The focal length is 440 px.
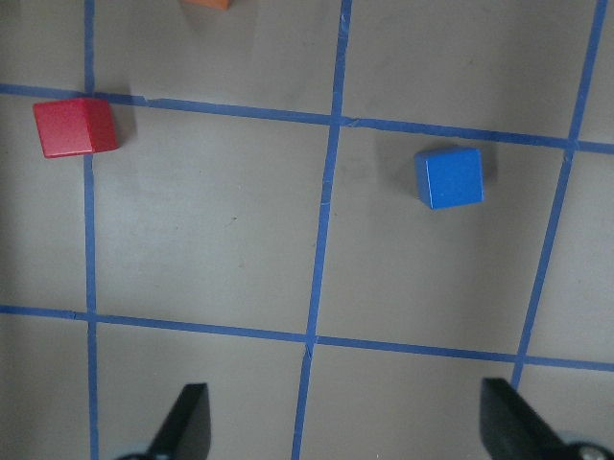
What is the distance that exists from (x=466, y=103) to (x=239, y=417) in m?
0.432

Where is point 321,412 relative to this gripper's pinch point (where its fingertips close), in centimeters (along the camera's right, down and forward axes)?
(0.0, 15.9, 36.3)

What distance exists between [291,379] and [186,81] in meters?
0.344

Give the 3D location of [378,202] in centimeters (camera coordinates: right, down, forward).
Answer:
(6.8, -2.5, 46.2)

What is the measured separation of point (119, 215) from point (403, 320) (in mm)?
328

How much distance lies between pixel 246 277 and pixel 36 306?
9.43 inches

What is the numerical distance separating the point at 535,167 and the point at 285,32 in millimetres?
284

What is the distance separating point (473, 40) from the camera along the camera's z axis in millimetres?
424

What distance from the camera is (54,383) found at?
0.519 meters

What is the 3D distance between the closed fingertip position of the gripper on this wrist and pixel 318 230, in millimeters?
316

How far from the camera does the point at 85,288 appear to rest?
0.490 m

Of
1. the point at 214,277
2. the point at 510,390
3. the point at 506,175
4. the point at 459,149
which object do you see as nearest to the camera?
the point at 510,390

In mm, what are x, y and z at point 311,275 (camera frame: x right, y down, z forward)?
(-2, 53, 482)

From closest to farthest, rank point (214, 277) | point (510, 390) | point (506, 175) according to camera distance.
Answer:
point (510, 390)
point (506, 175)
point (214, 277)

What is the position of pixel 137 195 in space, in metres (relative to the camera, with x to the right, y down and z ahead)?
(-0.183, -0.033, 0.464)

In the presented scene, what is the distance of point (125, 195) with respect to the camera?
46.4cm

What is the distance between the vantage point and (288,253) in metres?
0.477

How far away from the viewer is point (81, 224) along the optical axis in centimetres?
47.2

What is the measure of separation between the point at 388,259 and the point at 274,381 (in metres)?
0.195

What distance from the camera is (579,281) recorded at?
479 millimetres

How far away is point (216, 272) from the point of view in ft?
1.584

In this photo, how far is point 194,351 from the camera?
1.660 feet

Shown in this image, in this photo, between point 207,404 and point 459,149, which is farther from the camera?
point 459,149

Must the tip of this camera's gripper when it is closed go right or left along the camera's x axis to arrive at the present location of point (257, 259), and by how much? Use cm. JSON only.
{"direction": "left", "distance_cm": 7.0}

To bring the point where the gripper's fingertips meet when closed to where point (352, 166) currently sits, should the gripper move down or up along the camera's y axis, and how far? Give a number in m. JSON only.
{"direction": "up", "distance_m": 0.122}

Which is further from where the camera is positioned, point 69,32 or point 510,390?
point 69,32

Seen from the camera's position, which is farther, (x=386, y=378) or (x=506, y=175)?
(x=386, y=378)
